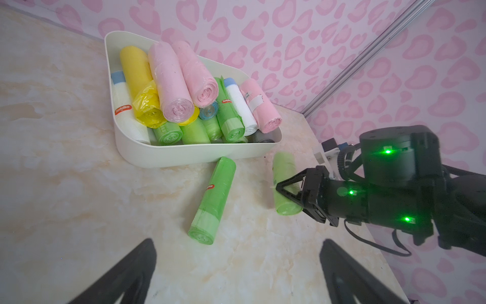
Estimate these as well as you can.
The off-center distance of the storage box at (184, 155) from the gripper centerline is 9 cm to the left.
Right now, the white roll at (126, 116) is 27 cm from the gripper tips.
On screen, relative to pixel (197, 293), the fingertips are higher.
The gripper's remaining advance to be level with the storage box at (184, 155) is 19 cm.
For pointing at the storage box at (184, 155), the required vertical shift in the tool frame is down.
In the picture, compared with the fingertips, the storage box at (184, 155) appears higher.
